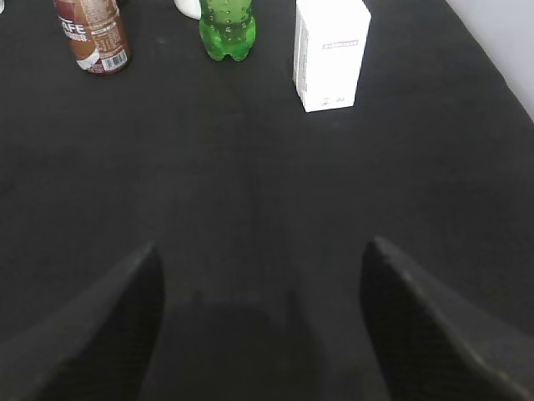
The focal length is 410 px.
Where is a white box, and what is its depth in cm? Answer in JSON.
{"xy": [329, 52], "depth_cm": 32.4}
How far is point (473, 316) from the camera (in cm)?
7.5
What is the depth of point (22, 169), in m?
0.336
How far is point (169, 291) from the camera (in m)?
0.272
